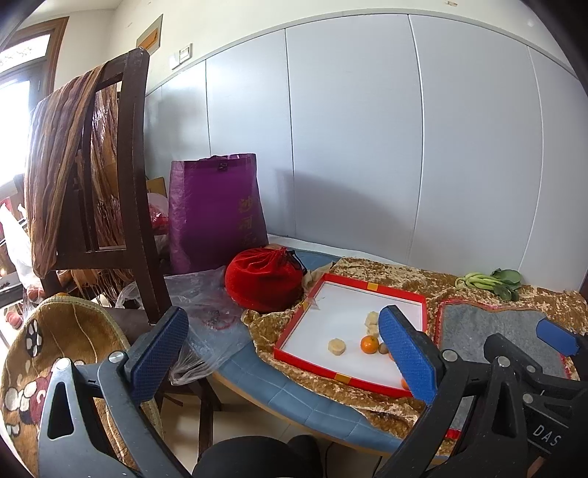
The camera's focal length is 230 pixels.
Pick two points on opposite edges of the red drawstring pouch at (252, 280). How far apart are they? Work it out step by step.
Real size ≈ 16.7 cm
Edge pixels: (225, 280), (301, 280)
Size in pixels = 301 − 225 = 76 px
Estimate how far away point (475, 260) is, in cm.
47.5
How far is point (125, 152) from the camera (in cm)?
26.4
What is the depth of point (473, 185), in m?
0.420
